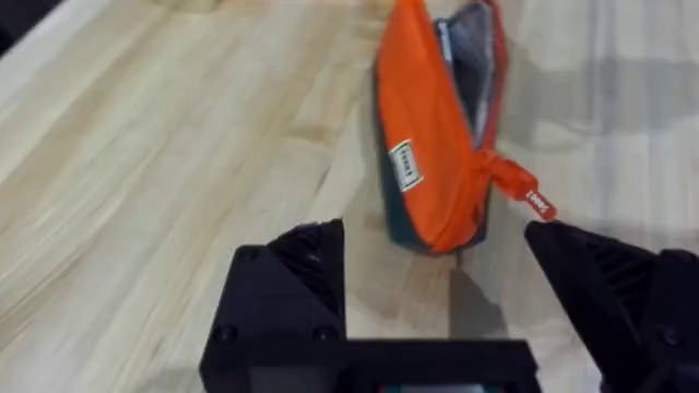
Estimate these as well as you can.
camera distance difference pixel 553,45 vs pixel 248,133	9.6 cm
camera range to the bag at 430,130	27.0 cm
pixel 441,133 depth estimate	26.1 cm
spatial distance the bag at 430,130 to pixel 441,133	1.1 cm
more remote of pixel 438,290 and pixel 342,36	Pixel 342,36
